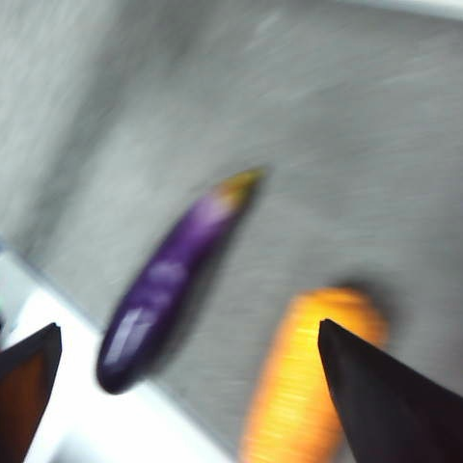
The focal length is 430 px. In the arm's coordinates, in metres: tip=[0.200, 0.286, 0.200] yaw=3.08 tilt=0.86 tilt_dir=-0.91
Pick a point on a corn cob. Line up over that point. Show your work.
Corn cob: at (308, 377)
Going straight down, the gripper lands at: (370, 336)
Gap right in the picture ≈ -0.022 m
Gap up in the picture ≈ -0.021 m
Picture right, in the arm's axes = (cos(yaw), sin(yaw)) = (cos(3.08), sin(3.08)) = (-0.998, 0.062)
Picture up, in the arm's axes = (-sin(yaw), cos(yaw)) = (-0.062, -0.998)
Move = gap right · picture right + gap up · picture up = -0.022 · (-0.998, 0.062) + (-0.021) · (-0.062, -0.998) = (0.023, 0.020) m
Target = tip + move = (0.200, 0.286) + (0.023, 0.020) = (0.223, 0.306) m
Length of the move = √(0.023² + 0.020²) = 0.030 m
Lined up to begin with (within 0.02 m)? 0.030 ≥ 0.02, so no
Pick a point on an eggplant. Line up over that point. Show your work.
Eggplant: at (168, 280)
Going straight down, the gripper lands at: (370, 336)
Gap right in the picture ≈ -0.122 m
Gap up in the picture ≈ 0.038 m
Picture right, in the arm's axes = (cos(yaw), sin(yaw)) = (cos(3.08), sin(3.08)) = (-0.998, 0.062)
Picture up, in the arm's axes = (-sin(yaw), cos(yaw)) = (-0.062, -0.998)
Move = gap right · picture right + gap up · picture up = -0.122 · (-0.998, 0.062) + 0.038 · (-0.062, -0.998) = (0.119, -0.045) m
Target = tip + move = (0.200, 0.286) + (0.119, -0.045) = (0.319, 0.241) m
Length of the move = √(0.119² + (-0.045)²) = 0.127 m
Lined up to begin with (within 0.02 m)? 0.127 ≥ 0.02, so no
